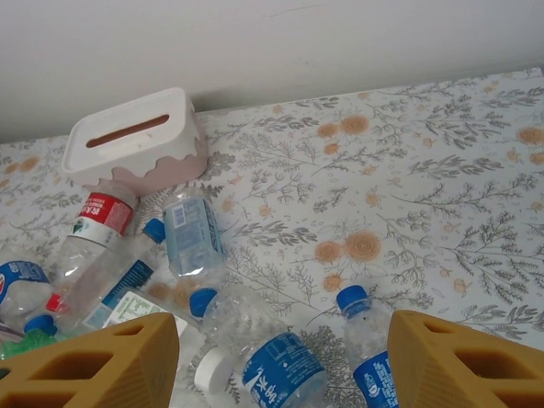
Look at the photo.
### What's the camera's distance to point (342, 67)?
Approx. 0.589 metres.

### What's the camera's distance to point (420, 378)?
Approx. 0.074 metres.

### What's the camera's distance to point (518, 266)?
Approx. 0.355 metres.

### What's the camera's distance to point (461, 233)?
Approx. 0.391 metres.

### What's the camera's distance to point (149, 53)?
Approx. 0.607 metres.

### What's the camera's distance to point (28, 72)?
Approx. 0.667 metres.

